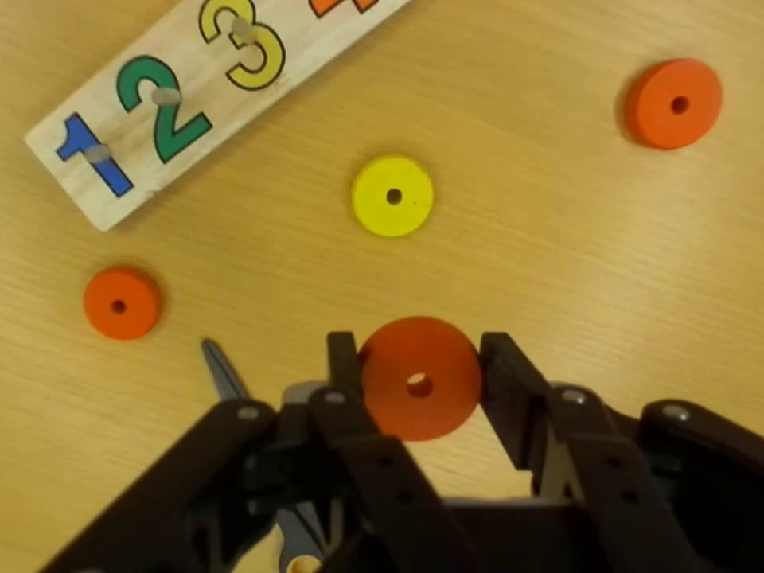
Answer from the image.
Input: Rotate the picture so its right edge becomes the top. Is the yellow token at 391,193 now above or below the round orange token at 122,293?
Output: above
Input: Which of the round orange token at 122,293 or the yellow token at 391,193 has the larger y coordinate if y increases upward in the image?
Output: the yellow token
